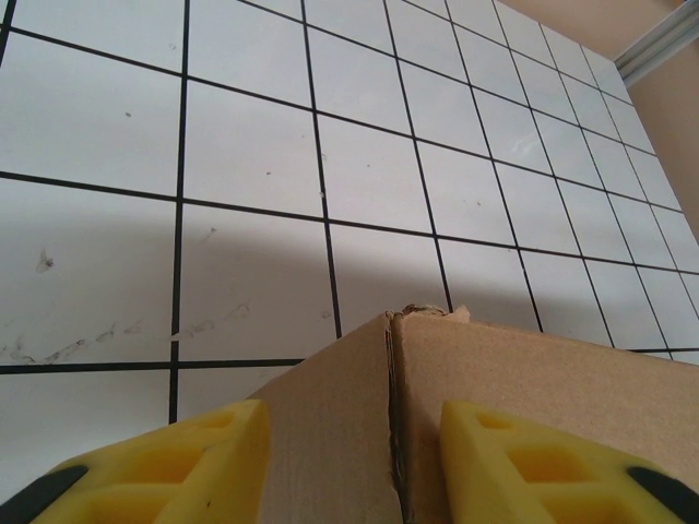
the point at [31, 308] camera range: 0.205 m
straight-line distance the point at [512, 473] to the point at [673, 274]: 0.609 m
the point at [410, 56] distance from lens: 0.444 m
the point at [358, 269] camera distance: 0.307 m
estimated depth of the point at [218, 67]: 0.317 m
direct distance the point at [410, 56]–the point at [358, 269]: 0.264 m
